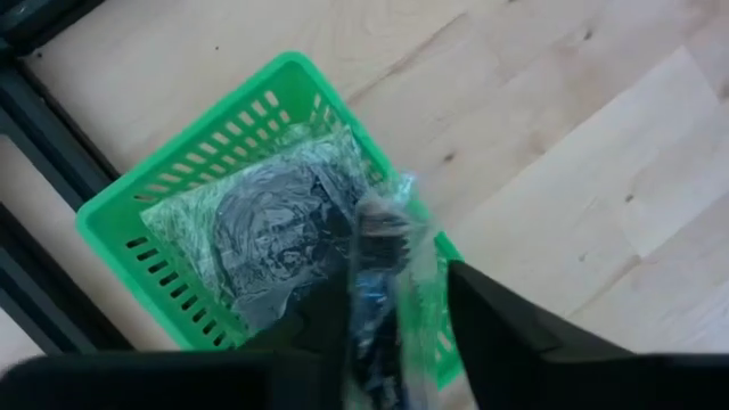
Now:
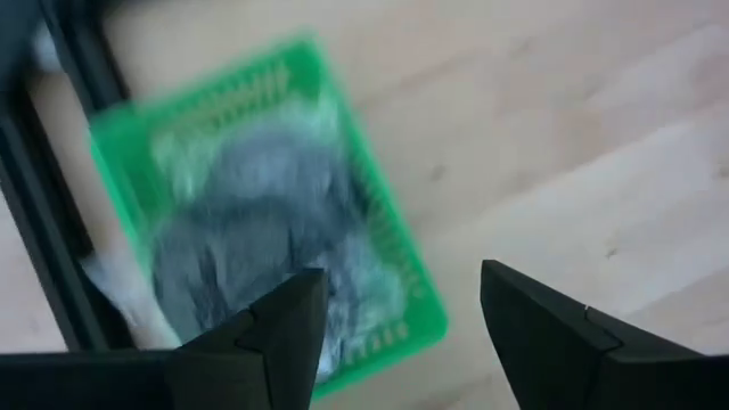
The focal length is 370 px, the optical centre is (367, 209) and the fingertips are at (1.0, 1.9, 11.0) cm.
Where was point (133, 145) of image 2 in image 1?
[126, 217]
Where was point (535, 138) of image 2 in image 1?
[540, 97]
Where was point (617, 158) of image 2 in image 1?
[623, 101]
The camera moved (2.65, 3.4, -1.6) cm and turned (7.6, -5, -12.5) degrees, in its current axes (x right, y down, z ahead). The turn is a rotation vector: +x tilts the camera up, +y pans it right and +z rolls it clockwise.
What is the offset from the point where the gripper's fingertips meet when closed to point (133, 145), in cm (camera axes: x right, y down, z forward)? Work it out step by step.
Match in image 1: (126, 217)
Lens distortion: small
Without the rotation = (126, 217) rotated by (-7.6, 5, 12.5) degrees = (167, 218)
Parallax in y = 218 - 145 = 73 px
Pixels from centre = 218 - 209 = 9 px
Depth = (focal length · move down - pixels from centre · move ahead) / parallax = (370 · 3.4 - 9 · (-1.6)) / 73 = (1258 - (-14.4)) / 73 = 1272.4 / 73 = 17.4 cm
Right of the camera = (x - centre x) · depth / focal length = (133 - 367) · 17.4 / 370 = -11.0 cm
Down from the camera = (y - centre y) · depth / focal length = (145 - 209) · 17.4 / 370 = -3.0 cm
Offset = (right, down, depth) - fingertips = (-11.0, -3.0, 17.4) - (1.0, 1.9, 11.0) = (-12.0, -4.9, 6.4) cm
Would closing now pinch that exact spot? no
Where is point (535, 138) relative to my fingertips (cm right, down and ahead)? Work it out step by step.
Match in image 1: (540, 97)
Lens distortion: small
Without the rotation = (540, 97) rotated by (-7.6, 5, 12.5) degrees = (592, 188)
Parallax in x = 592 - 535 = 57 px
Pixels from centre = 592 - 367 = 225 px
Depth = (focal length · move right - pixels from centre · move ahead) / parallax = (370 · 2.65 - 225 · (-1.6)) / 57 = (980.5 - (-360)) / 57 = 1340.5 / 57 = 23.5 cm
Right of the camera ≈ 10.8 cm
Down from the camera ≈ -4.6 cm
Offset = (right, down, depth) - fingertips = (10.8, -4.6, 23.5) - (1.0, 1.9, 11.0) = (9.8, -6.5, 12.5) cm
Would closing now pinch that exact spot? no
